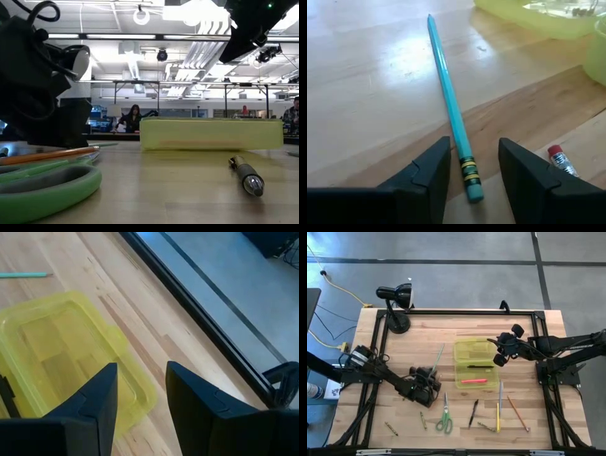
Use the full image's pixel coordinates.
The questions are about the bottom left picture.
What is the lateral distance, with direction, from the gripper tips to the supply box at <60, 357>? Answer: 9.3 cm to the left, roughly.
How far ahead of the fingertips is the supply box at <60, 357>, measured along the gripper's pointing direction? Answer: Approx. 18.2 cm.
